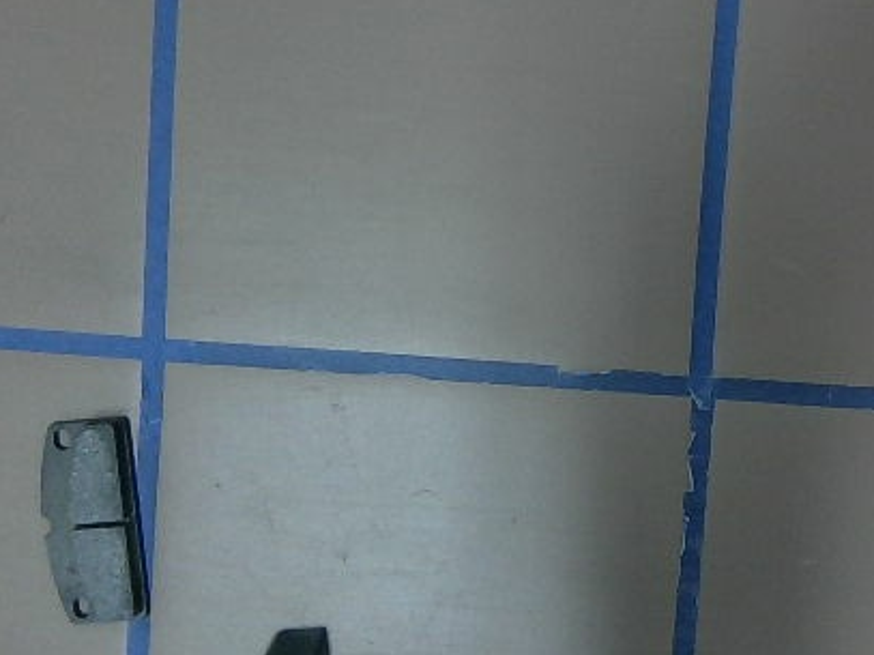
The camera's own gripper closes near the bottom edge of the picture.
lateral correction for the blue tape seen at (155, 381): 18.8 centimeters left
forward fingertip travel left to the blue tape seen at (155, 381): 27.5 centimeters
